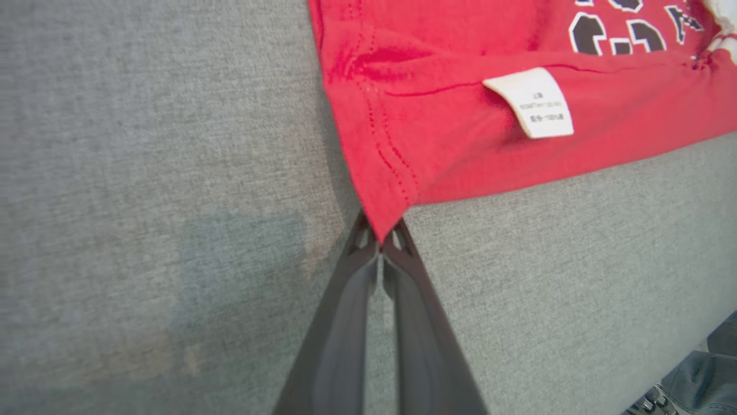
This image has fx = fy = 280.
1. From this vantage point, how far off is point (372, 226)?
8.8 cm.
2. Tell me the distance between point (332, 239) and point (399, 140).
4.1 cm.
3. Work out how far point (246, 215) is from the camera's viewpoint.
9.0 cm.
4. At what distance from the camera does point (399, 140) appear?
9.5 cm.
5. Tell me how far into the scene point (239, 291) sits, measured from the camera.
8.8 cm.
